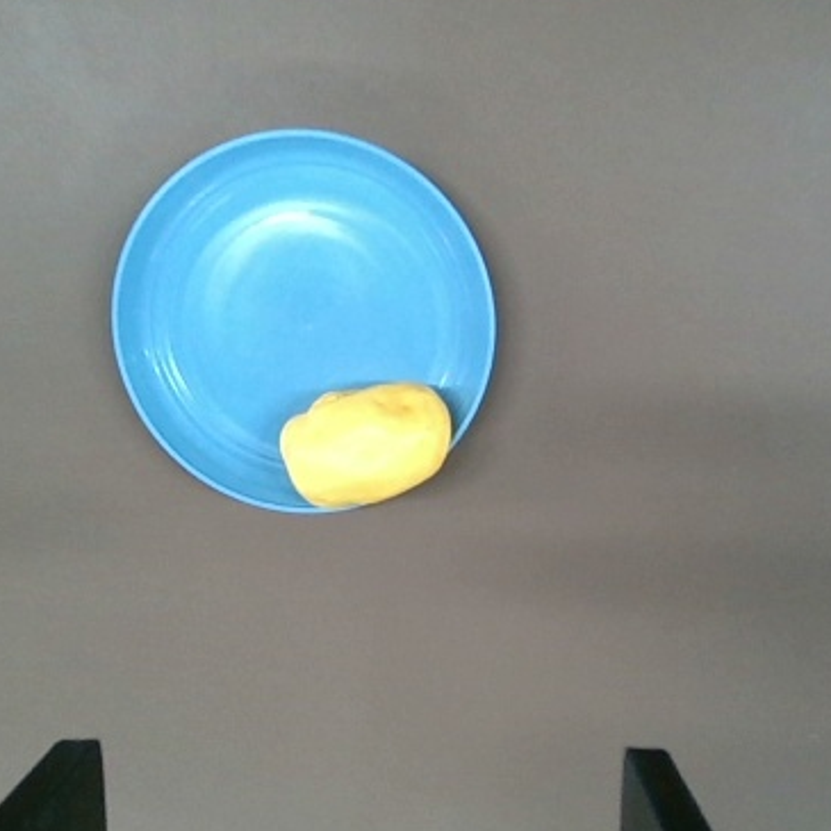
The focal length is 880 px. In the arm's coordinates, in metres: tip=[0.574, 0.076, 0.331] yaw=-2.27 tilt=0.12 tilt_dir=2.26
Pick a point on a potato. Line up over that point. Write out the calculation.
Potato: pixel (369, 445)
Going straight down, the gripper lands at: (414, 426)
Offset right in the picture ≈ -0.022 m
Offset up in the picture ≈ -0.008 m
Picture right, in the arm's axes = (cos(yaw), sin(yaw)) = (cos(-2.27), sin(-2.27)) = (-0.644, -0.765)
Picture up, in the arm's axes = (-sin(yaw), cos(yaw)) = (0.765, -0.644)
Move = offset right × picture right + offset up × picture up = -0.022 × (-0.644, -0.765) + (-0.008) × (0.765, -0.644) = (0.008, 0.022) m
Target = tip + move = (0.574, 0.076) + (0.008, 0.022) = (0.582, 0.098) m
Length of the move = √(0.008² + 0.022²) = 0.023 m
Lined up before the move (within 0.02 m)? 0.023 ≥ 0.02, so no
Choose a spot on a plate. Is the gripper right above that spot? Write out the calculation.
Plate: pixel (299, 267)
Going straight down, the gripper lands at: (414, 426)
Offset right in the picture ≈ -0.062 m
Offset up in the picture ≈ 0.078 m
Picture right, in the arm's axes = (cos(yaw), sin(yaw)) = (cos(-2.27), sin(-2.27)) = (-0.644, -0.765)
Picture up, in the arm's axes = (-sin(yaw), cos(yaw)) = (0.765, -0.644)
Move = offset right × picture right + offset up × picture up = -0.062 × (-0.644, -0.765) + 0.078 × (0.765, -0.644) = (0.100, -0.003) m
Target = tip + move = (0.574, 0.076) + (0.100, -0.003) = (0.674, 0.073) m
Length of the move = √(0.100² + (-0.003)²) = 0.100 m
Lined up (within 0.02 m)? 0.100 ≥ 0.02, so no
